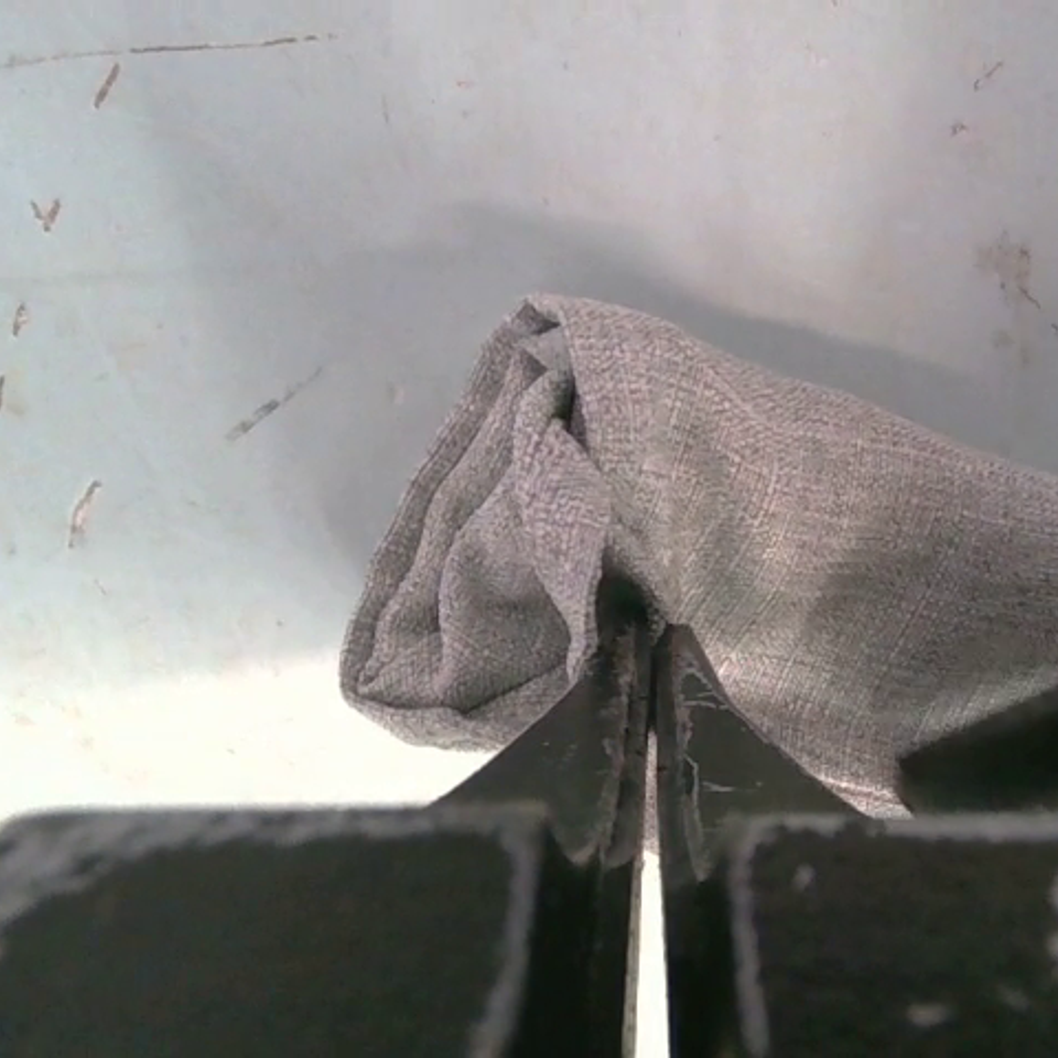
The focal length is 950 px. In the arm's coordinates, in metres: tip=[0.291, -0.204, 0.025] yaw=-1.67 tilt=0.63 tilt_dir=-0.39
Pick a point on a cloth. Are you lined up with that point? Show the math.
Cloth: pixel (900, 578)
Going straight down, the gripper lands at: (640, 609)
Offset right in the image ≈ 0.038 m
Offset up in the image ≈ 0.010 m
Image right, in the arm's axes = (cos(yaw), sin(yaw)) = (cos(-1.67), sin(-1.67)) = (-0.099, -0.995)
Image up, in the arm's axes = (-sin(yaw), cos(yaw)) = (0.995, -0.099)
Move = offset right × image right + offset up × image up = 0.038 × (-0.099, -0.995) + 0.010 × (0.995, -0.099) = (0.006, -0.039) m
New position = tip + move = (0.291, -0.204) + (0.006, -0.039) = (0.297, -0.243) m
Distance to move = √(0.006² + (-0.039)²) = 0.039 m
Lined up (within 0.02 m)? 0.039 ≥ 0.02, so no
